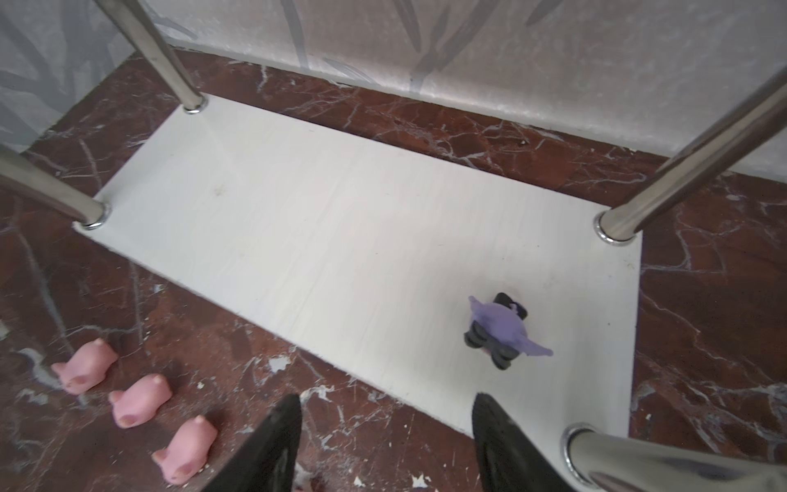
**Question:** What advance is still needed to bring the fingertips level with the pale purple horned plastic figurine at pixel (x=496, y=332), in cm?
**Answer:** 6.6

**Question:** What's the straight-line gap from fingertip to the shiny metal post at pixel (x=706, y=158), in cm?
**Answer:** 21.3

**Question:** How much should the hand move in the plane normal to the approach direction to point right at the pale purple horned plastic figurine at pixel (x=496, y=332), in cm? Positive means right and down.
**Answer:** 7.0, 3.0

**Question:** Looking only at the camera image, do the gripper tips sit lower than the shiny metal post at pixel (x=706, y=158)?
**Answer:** yes

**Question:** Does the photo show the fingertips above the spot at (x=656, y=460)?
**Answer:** yes

